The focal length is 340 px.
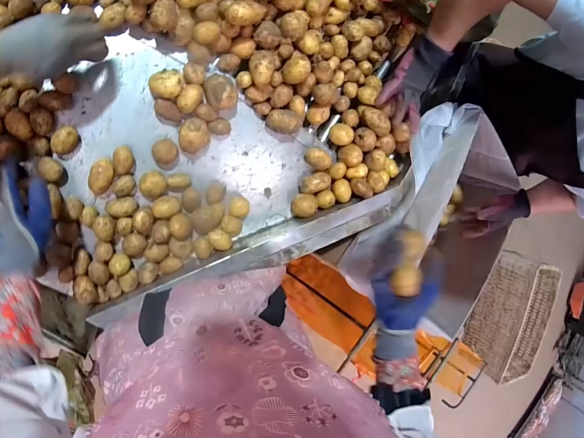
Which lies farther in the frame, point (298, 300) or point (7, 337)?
point (298, 300)

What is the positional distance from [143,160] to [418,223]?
0.48 meters

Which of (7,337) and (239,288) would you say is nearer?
(7,337)

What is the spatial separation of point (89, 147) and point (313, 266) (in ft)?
3.63

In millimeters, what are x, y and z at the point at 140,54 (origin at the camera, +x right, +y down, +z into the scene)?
(-214, -266, 444)

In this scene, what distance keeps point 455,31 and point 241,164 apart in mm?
430

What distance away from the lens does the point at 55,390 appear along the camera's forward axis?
256 mm

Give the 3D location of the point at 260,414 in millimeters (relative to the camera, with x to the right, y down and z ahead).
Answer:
(-17, 128, 196)

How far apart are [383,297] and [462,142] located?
0.37 meters

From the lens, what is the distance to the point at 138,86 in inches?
17.92

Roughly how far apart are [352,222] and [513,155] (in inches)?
17.31

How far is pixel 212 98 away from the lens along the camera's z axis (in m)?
0.47

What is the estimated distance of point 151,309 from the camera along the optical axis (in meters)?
0.38

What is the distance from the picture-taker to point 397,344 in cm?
44.5

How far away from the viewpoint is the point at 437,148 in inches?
24.45

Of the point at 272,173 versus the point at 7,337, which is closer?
the point at 7,337

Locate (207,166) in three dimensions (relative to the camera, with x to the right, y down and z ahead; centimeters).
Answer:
(-13.4, -8.8, 53.2)

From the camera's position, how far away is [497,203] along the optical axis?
694 millimetres

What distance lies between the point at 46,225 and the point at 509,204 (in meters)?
0.86

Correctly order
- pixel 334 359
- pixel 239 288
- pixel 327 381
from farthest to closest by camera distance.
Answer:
pixel 334 359
pixel 239 288
pixel 327 381

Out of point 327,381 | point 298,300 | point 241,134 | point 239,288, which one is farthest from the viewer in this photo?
point 298,300

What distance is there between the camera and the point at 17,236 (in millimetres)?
292

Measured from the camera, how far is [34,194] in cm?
32.5
